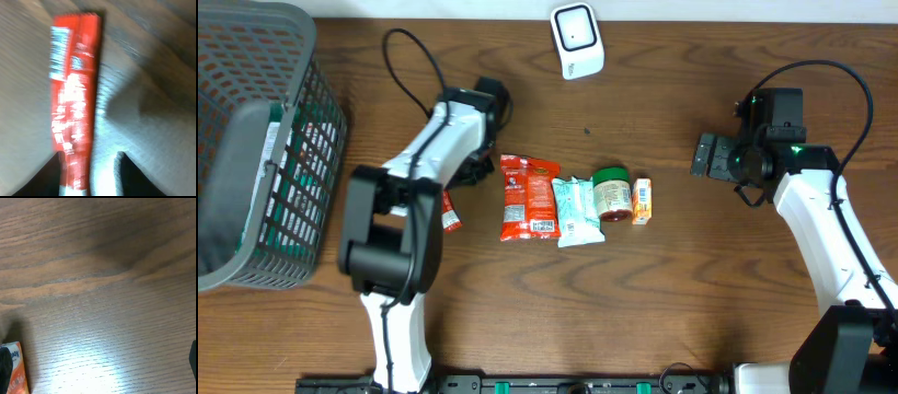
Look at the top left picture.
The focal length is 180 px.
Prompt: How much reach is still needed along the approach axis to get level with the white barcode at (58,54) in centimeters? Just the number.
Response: 4.3

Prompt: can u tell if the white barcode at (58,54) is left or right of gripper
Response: left

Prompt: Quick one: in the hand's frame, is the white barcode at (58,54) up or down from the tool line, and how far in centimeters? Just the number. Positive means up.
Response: 4.7

